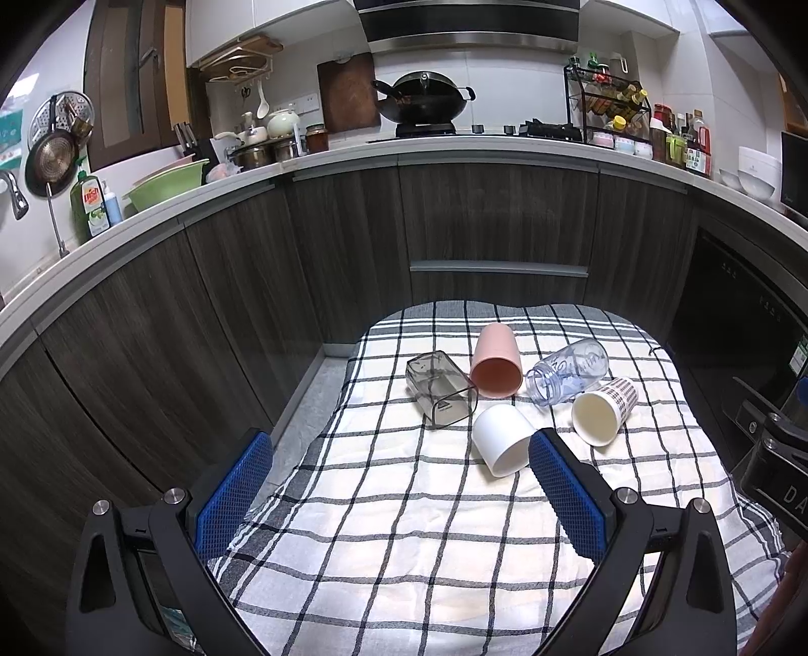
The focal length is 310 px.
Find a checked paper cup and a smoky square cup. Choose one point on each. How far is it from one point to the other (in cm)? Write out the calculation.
Checked paper cup: pixel (603, 412), depth ≈ 30.5 cm
Smoky square cup: pixel (440, 388), depth ≈ 36.9 cm
Offset in the image plane ≈ 19.5 cm
Depth offset = 36.9 − 30.5 = 6.4 cm
Distance = √(offset in the image plane² + depth offset²) = √(19.5² + 6.4²) = 20.5 cm
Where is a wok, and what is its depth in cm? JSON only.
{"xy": [424, 101], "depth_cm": 75.8}
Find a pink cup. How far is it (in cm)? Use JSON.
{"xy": [496, 359], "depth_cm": 38.2}
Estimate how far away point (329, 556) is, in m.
0.249
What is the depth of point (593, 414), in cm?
32.1
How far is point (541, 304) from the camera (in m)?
0.939
